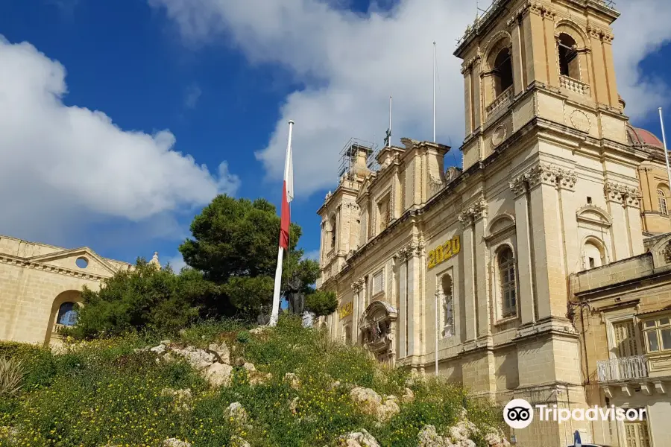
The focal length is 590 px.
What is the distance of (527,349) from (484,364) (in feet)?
8.00

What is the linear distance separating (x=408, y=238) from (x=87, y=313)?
50.4 ft

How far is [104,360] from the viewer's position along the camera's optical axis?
18.4m

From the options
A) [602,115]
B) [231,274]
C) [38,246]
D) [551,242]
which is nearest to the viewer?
[551,242]

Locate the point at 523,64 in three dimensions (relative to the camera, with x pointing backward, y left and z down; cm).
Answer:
(-2267, -729, -616)

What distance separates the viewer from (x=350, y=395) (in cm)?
1722

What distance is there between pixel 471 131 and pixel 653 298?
445 inches

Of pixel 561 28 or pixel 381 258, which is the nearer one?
pixel 561 28

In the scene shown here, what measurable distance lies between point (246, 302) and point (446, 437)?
1285 centimetres

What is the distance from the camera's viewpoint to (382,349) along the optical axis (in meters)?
28.2

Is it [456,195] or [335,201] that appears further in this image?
[335,201]

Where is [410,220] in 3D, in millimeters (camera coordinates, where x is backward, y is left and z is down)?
(-27656, -3539, -123)

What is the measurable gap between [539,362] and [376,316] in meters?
12.3

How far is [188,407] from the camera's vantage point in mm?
15258

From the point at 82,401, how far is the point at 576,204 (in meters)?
16.5

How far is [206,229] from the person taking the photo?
2786 centimetres

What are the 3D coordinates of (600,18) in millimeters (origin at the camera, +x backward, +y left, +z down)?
(-24719, -11189, -8640)

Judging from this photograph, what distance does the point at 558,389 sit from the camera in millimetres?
16969

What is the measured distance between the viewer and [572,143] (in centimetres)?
2062

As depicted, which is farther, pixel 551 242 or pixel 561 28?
pixel 561 28

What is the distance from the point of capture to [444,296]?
82.5 ft

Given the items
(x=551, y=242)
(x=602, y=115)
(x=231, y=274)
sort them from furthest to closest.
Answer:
1. (x=231, y=274)
2. (x=602, y=115)
3. (x=551, y=242)

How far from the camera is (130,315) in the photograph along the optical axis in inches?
985
